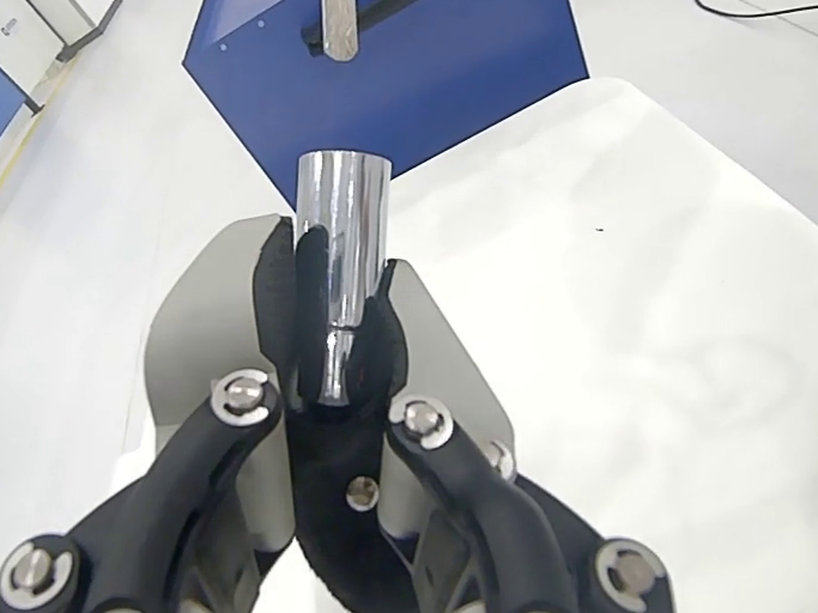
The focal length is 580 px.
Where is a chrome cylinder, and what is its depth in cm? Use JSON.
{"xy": [343, 188], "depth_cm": 11.7}
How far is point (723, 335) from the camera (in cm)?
36.7
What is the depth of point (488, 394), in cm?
9.4
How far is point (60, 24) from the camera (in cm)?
582.3
